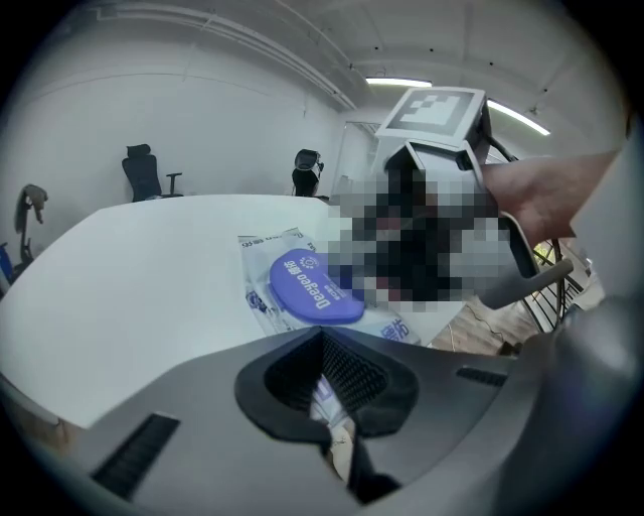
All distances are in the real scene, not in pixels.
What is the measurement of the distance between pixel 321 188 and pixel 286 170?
57.57 inches

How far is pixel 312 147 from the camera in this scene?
10.672ft

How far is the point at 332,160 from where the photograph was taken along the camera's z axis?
402.4cm

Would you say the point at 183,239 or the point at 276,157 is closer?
the point at 183,239

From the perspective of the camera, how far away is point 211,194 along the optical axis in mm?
2054

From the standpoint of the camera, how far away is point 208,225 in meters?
0.269

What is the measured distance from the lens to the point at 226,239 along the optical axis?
0.239 m

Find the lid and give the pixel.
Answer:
(308, 288)

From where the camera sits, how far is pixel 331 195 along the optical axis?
4549 millimetres

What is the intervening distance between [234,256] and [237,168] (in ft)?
9.152

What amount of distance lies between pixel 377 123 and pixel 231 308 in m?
4.649

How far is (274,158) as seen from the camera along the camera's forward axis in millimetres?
2657

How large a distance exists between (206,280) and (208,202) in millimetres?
358

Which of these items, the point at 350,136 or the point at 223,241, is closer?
the point at 223,241

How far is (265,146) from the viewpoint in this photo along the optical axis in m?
2.375

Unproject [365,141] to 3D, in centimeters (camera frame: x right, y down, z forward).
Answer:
(121.0, -297.4, 333.1)

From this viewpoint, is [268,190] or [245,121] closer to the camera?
[245,121]

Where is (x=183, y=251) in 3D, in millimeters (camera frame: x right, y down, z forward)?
(-208, -6, 187)
